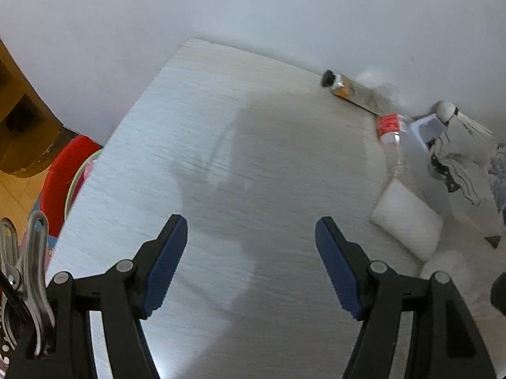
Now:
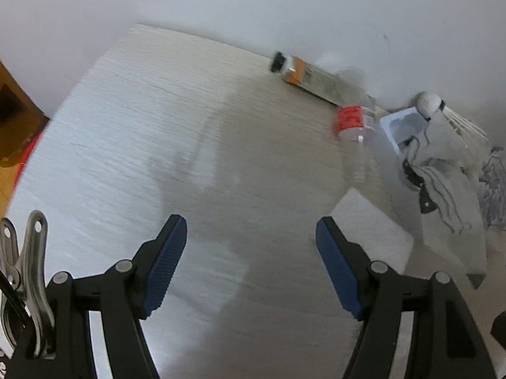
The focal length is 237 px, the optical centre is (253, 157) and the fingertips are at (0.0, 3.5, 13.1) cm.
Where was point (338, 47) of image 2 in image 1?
[374, 65]
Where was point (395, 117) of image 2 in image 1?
[422, 122]
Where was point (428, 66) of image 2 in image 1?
[445, 79]
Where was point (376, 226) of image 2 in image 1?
[411, 210]
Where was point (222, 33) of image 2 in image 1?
[279, 52]
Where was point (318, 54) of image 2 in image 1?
[359, 72]
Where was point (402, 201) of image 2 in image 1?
[430, 189]
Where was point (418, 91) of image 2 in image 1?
[437, 100]
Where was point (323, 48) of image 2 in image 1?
[362, 66]
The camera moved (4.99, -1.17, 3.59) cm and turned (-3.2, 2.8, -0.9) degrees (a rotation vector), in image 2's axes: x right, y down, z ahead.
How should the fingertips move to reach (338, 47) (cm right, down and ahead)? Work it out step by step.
Same point in image 1: (374, 65)
Lens distortion: too large to triangulate
Depth by eye ≈ 19.0 cm
Right of the camera ≈ 7.7 cm
Down from the camera ≈ -10.1 cm
Offset = (right, down, depth) − fingertips = (7.7, -10.1, 19.0) − (0.0, 3.5, 13.1) = (7.7, -13.6, 5.9) cm
If I closed now, would that point be between the fingertips? no
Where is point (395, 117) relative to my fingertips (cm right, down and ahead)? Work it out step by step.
Same point in image 1: (422, 122)
Lens distortion: too large to triangulate
Depth by eye ≈ 18.7 cm
Right of the camera ≈ 13.1 cm
Down from the camera ≈ -3.6 cm
Offset = (right, down, depth) − fingertips = (13.1, -3.6, 18.7) − (0.0, 3.5, 13.1) = (13.1, -7.1, 5.6) cm
If I closed now, would that point be between the fingertips? no
